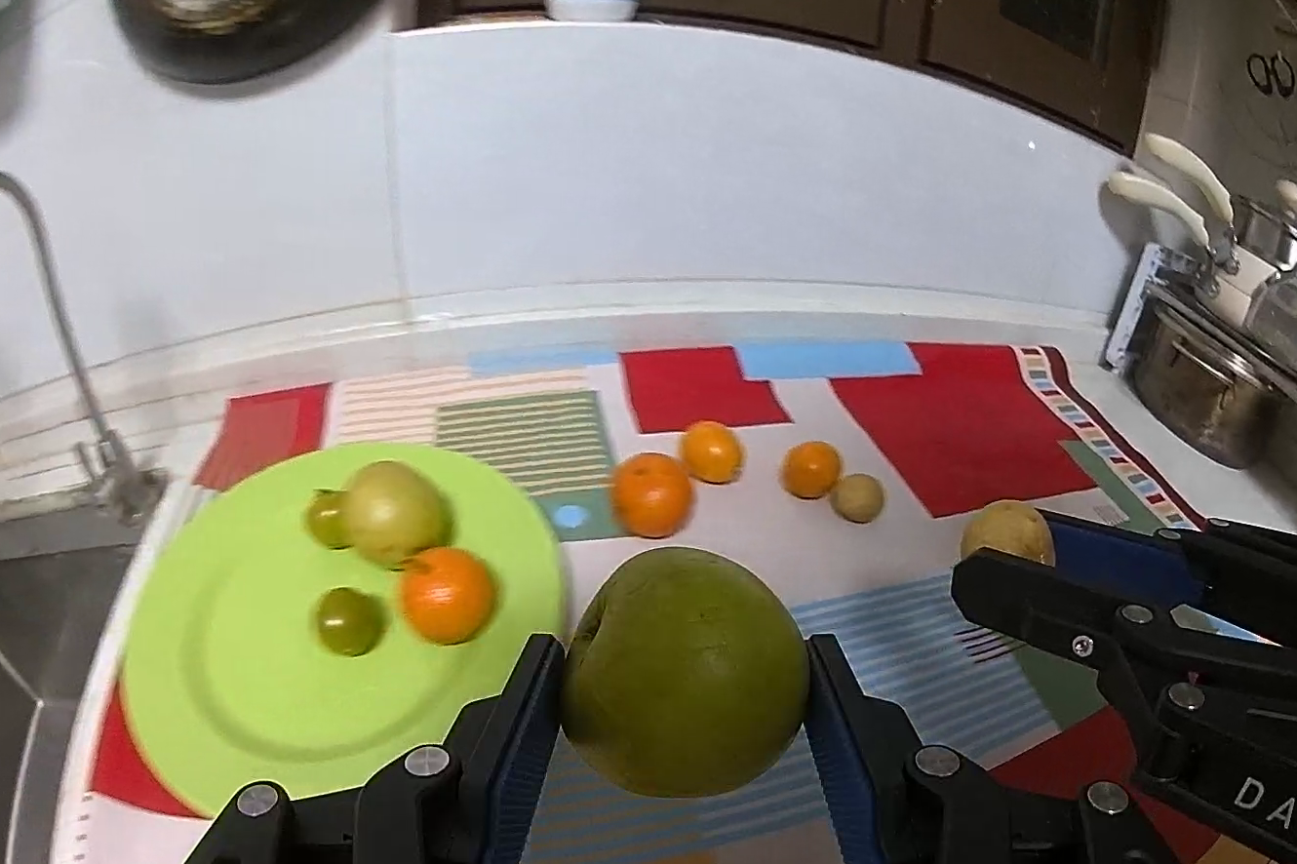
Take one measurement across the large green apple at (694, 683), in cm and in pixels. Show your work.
Actual size ~ 4.6 cm
Edge pixels: (577, 625), (797, 735)
Size in the image = sqrt((797 - 577)**2 + (735 - 625)**2) = 246 px
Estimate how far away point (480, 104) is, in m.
0.30
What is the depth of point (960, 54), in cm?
39.0
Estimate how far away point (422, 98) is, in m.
0.28
